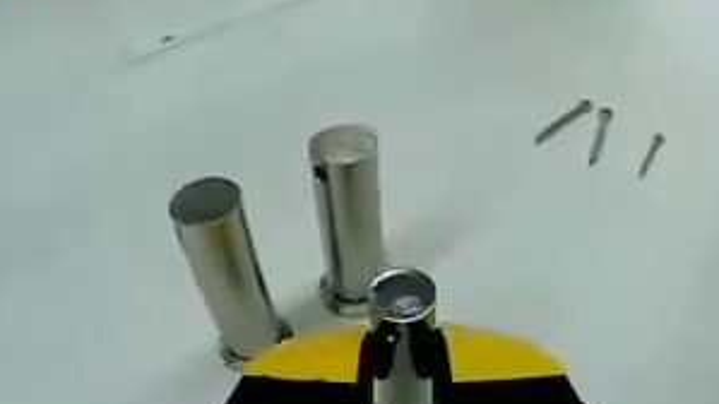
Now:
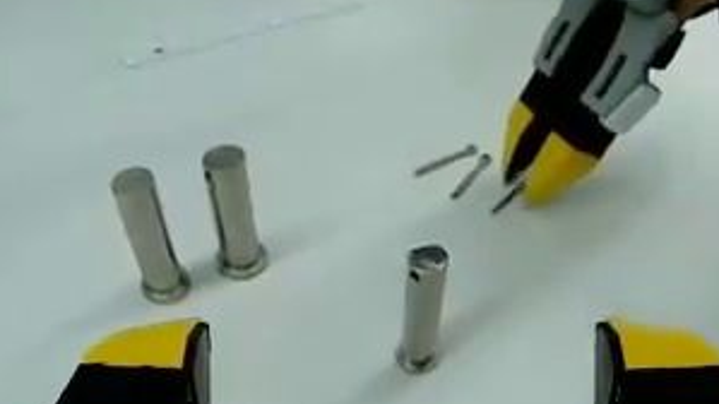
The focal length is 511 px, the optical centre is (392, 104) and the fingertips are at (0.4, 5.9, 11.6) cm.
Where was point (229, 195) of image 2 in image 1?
[349, 199]
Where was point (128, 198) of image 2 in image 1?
[200, 228]
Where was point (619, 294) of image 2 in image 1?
out of view
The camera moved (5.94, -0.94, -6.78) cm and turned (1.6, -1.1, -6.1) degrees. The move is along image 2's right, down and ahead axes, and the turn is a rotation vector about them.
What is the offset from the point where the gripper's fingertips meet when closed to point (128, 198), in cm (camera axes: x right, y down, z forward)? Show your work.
Match in image 1: (200, 228)
Lens distortion: too large to triangulate
Depth by eye ~ 18.5 cm
Right of the camera ~ -10.7 cm
Down from the camera ~ 3.8 cm
Offset = (right, down, depth) - fingertips = (-10.7, 3.8, 18.5) - (0.4, 5.9, 11.6) = (-11.1, -2.1, 6.9) cm
Between the fingers? no
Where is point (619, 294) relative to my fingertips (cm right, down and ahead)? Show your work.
Match in image 1: out of view, so can't triangulate
Depth by eye ~ 23.0 cm
Right of the camera ~ 11.6 cm
Down from the camera ~ 9.7 cm
Offset = (right, down, depth) - fingertips = (11.6, 9.7, 23.0) - (0.4, 5.9, 11.6) = (11.2, 3.8, 11.4) cm
Between the fingers? no
